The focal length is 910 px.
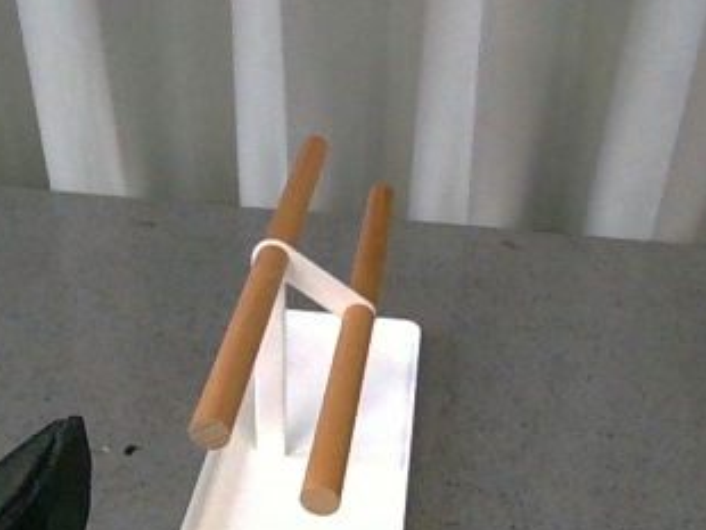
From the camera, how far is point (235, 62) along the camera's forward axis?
67.2cm

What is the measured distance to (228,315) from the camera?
23.85 inches

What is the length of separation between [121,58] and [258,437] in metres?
0.340

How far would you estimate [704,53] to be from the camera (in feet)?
2.009

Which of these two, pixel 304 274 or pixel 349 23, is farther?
pixel 349 23

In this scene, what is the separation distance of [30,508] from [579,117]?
64.7cm

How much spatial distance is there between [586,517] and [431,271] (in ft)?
0.804

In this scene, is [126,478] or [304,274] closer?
[304,274]

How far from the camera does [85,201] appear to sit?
0.737 m

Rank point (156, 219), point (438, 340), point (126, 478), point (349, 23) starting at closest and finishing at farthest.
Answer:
point (126, 478)
point (438, 340)
point (349, 23)
point (156, 219)

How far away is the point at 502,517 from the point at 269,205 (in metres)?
0.358

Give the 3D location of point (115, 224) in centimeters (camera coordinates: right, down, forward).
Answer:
(-18.3, -3.2, 70.5)

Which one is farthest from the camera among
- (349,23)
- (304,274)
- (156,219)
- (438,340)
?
(156,219)

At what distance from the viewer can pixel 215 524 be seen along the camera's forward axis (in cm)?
44.6

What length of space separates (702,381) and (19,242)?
49.0cm

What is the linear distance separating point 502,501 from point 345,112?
1.104 ft

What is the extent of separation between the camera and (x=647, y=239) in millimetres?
714

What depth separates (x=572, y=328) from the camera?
0.608 metres

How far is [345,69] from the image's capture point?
67.3 cm

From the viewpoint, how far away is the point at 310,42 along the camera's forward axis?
649mm

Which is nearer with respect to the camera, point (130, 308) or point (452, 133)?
point (130, 308)

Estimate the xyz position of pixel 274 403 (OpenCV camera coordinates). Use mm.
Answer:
(-40, 71, 465)

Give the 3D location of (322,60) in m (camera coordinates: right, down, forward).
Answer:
(-0.022, -0.149, 0.661)
